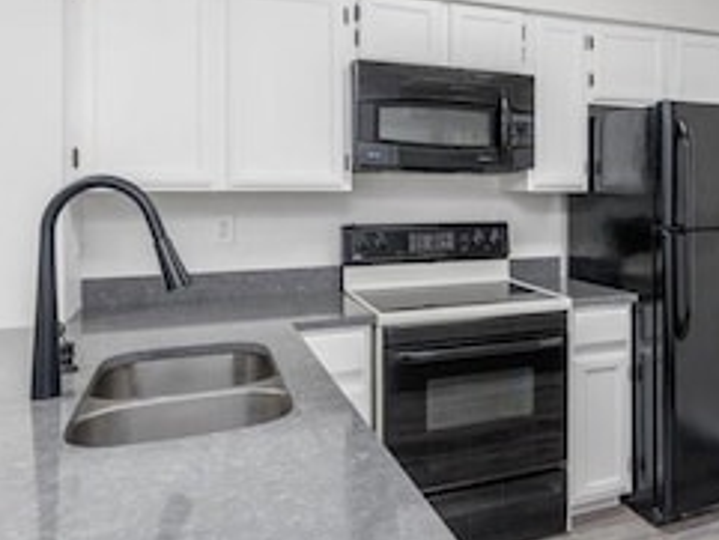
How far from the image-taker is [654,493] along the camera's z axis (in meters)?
2.75

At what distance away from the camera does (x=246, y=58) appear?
2.61 m

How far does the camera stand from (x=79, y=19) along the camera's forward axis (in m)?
2.48

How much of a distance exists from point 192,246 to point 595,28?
192 cm

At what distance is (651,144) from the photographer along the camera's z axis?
8.56 feet

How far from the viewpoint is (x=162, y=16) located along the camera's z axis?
253 centimetres

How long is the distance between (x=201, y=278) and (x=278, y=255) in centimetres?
30

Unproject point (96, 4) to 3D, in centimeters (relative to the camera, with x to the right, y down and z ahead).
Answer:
(-83, -90, 248)

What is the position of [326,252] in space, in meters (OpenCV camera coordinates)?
(-0.09, -0.09, 2.96)

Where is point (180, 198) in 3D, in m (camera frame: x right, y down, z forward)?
(-0.62, -0.29, 2.79)

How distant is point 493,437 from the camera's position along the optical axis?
2.57 m

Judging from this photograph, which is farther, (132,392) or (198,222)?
(198,222)

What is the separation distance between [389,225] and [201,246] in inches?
28.3

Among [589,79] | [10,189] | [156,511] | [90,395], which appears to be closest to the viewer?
[156,511]

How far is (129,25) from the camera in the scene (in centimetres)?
251

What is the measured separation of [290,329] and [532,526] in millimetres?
1203

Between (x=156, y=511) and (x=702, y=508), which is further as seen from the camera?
(x=702, y=508)

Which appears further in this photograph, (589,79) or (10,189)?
(589,79)

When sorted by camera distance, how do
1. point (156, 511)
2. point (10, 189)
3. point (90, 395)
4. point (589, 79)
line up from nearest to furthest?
point (156, 511)
point (90, 395)
point (10, 189)
point (589, 79)

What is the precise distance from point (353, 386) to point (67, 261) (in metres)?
1.01

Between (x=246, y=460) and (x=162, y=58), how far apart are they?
70.8 inches

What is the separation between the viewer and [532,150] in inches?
110

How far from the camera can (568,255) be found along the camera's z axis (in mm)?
3253
